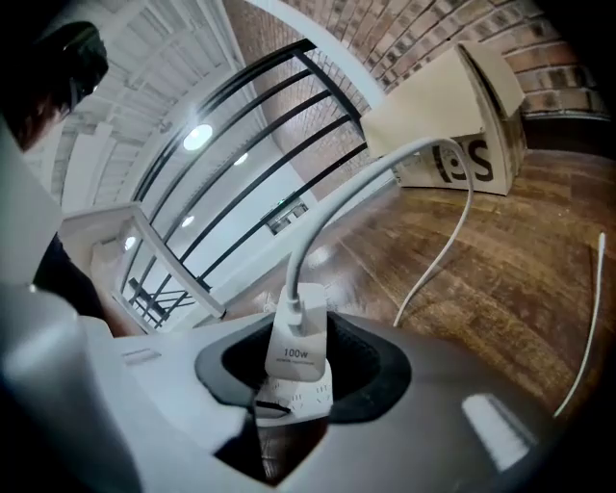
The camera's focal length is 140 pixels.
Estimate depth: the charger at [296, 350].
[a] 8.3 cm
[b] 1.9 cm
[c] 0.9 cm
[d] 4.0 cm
a
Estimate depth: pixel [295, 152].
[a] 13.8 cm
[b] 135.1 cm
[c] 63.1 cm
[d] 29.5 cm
c
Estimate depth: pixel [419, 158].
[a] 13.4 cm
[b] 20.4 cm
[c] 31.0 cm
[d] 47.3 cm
c
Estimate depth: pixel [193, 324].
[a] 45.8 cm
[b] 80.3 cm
b
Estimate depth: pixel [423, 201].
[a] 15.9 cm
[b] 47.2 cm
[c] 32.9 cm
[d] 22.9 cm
c
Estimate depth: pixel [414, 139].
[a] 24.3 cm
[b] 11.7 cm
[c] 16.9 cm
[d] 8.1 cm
a
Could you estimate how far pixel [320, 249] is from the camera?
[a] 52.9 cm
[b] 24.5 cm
a
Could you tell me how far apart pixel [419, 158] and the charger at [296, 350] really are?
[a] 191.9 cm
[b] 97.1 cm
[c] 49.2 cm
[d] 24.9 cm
c
